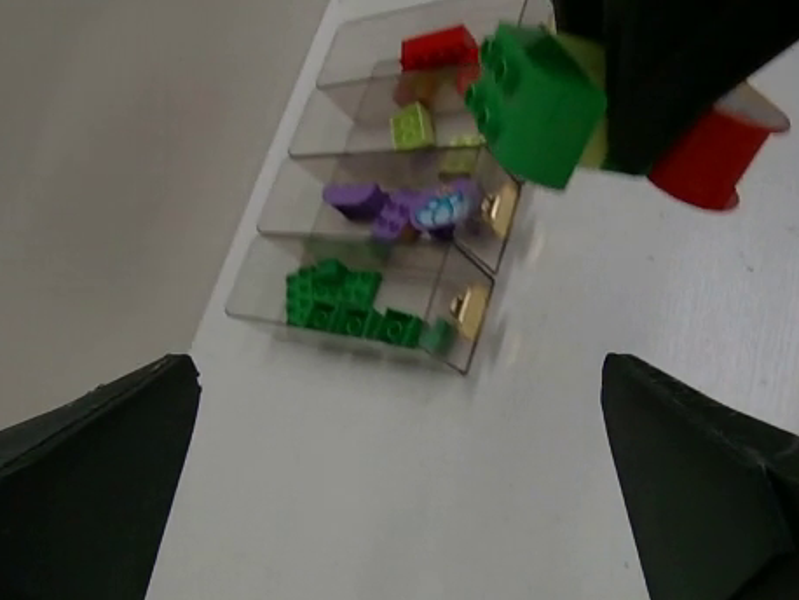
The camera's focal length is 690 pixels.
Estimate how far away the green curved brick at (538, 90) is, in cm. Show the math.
Physical size ≈ 3.9 cm
Opposite edges: (497, 157), (564, 49)
Apparent size = √((564 - 497)² + (157 - 49)²) = 127 px
Distance from the camera = focal length · physical size / apparent size = 690 · 3.9 / 127 = 21.2 cm
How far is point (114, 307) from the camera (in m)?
0.632
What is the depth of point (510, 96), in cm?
20.5
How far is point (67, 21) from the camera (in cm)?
57.9
